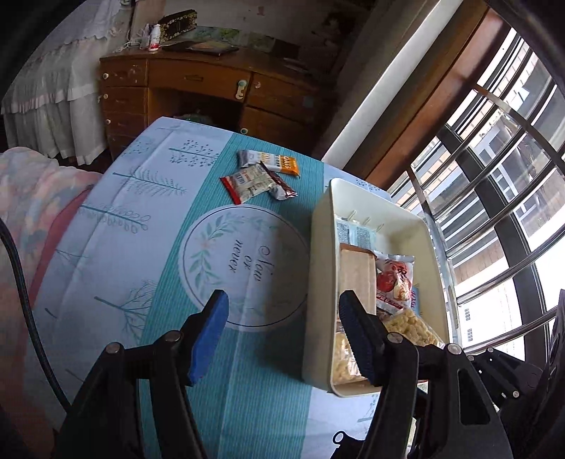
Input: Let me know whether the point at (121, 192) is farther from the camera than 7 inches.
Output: yep
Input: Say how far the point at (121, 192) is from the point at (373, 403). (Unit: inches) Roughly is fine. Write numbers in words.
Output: twenty-two inches
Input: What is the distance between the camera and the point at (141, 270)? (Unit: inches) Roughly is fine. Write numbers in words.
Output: ten inches
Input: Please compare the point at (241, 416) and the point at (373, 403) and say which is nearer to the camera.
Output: the point at (241, 416)
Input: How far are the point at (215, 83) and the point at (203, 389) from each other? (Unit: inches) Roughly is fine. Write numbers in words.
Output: thirty-nine inches
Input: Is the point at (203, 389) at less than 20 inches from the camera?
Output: yep
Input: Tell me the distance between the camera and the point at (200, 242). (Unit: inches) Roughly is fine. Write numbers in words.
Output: twelve inches
